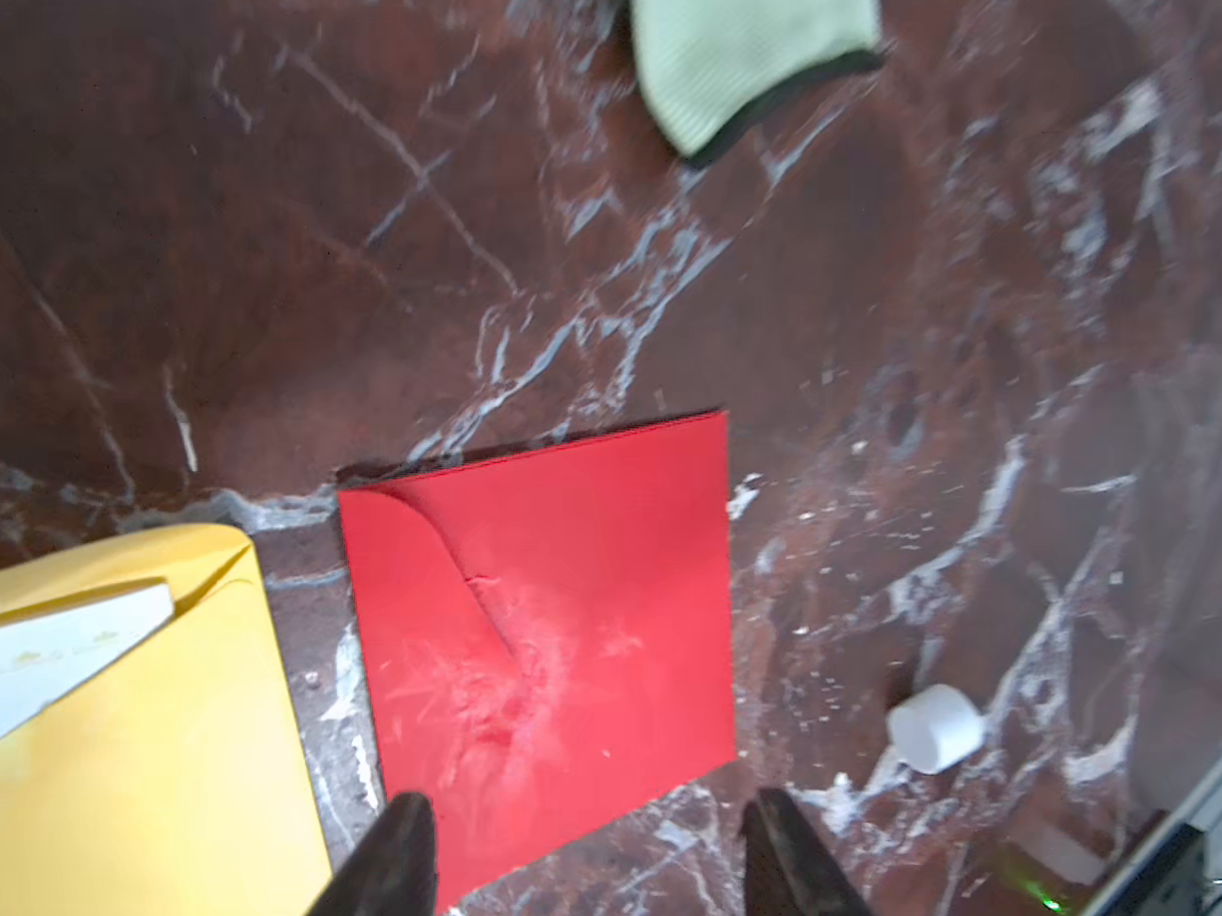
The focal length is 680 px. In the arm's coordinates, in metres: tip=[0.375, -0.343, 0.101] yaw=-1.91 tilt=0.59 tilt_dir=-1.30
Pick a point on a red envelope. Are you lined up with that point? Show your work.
Red envelope: at (543, 574)
Where the gripper would land: (434, 623)
Error right in the image ≈ 0.030 m
Error up in the image ≈ 0.006 m
Image right, in the arm's axes = (cos(yaw), sin(yaw)) = (cos(-1.91), sin(-1.91)) = (-0.333, -0.943)
Image up, in the arm's axes = (-sin(yaw), cos(yaw)) = (0.943, -0.333)
Move = error right * image right + error up * image up = 0.030 * (-0.333, -0.943) + 0.006 * (0.943, -0.333) = (-0.004, -0.030) m
New position = tip + move = (0.375, -0.343) + (-0.004, -0.030) = (0.371, -0.373) m
Length of the move = sqrt((-0.004)^2 + (-0.030)^2) = 0.030 m
Lined up (within 0.02 m)? 0.030 >= 0.02, so no
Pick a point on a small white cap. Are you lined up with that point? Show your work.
Small white cap: at (937, 733)
Where the gripper would land: (434, 623)
Error right in the image ≈ 0.175 m
Error up in the image ≈ -0.067 m
Image right, in the arm's axes = (cos(yaw), sin(yaw)) = (cos(-1.91), sin(-1.91)) = (-0.333, -0.943)
Image up, in the arm's axes = (-sin(yaw), cos(yaw)) = (0.943, -0.333)
Move = error right * image right + error up * image up = 0.175 * (-0.333, -0.943) + (-0.067) * (0.943, -0.333) = (-0.121, -0.143) m
New position = tip + move = (0.375, -0.343) + (-0.121, -0.143) = (0.254, -0.486) m
Length of the move = sqrt((-0.121)^2 + (-0.143)^2) = 0.187 m
Lined up (within 0.02 m)? 0.187 >= 0.02, so no
